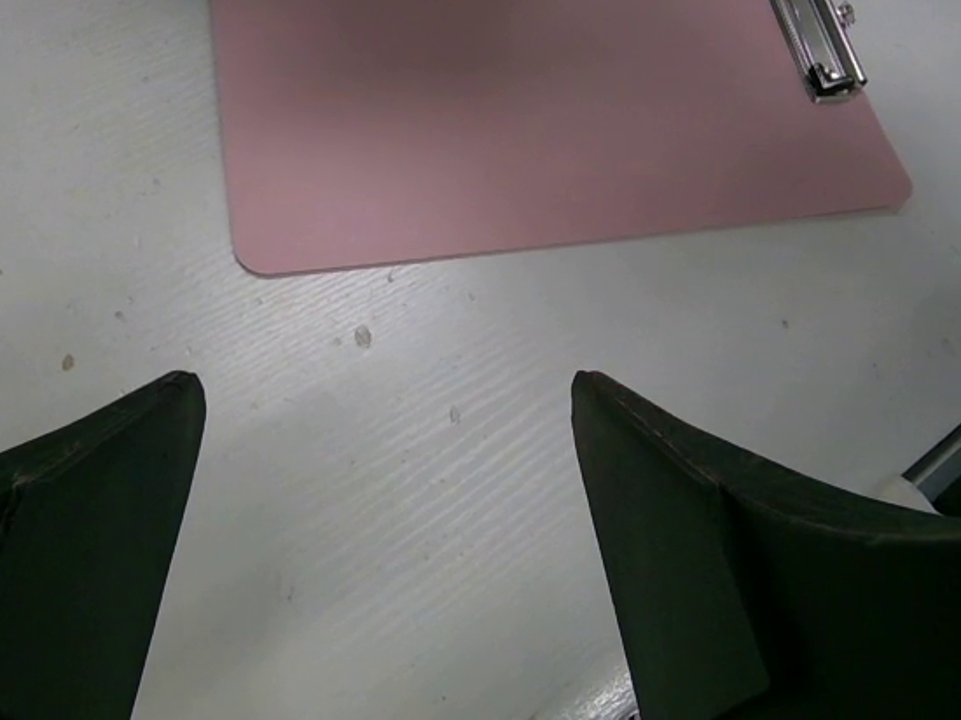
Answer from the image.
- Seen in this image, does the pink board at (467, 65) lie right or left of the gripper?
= right
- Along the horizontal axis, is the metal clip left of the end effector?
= no
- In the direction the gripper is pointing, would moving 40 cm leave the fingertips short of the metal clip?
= no
